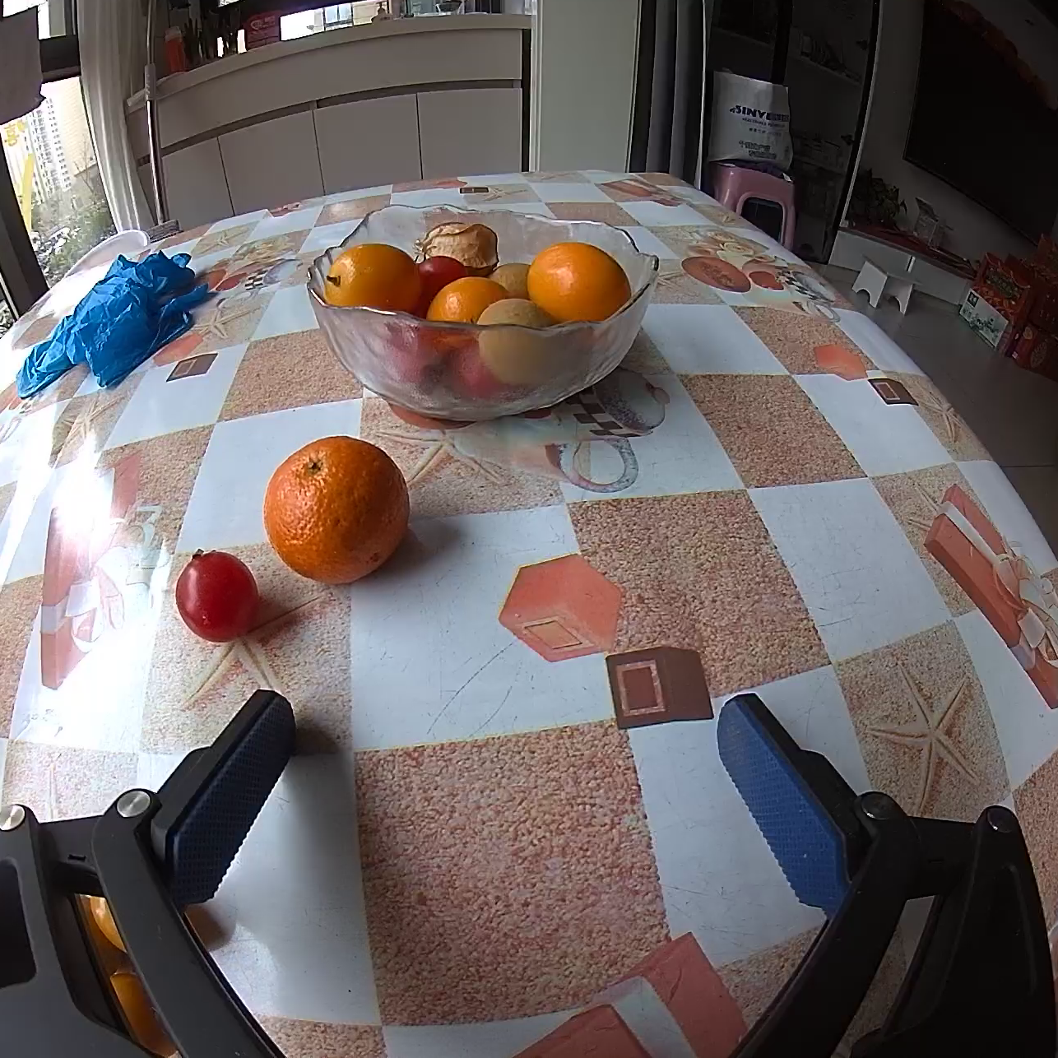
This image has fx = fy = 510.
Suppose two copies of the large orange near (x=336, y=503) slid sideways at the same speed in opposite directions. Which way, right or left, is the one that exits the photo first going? Left.
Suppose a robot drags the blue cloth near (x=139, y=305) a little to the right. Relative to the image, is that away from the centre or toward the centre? Toward the centre.
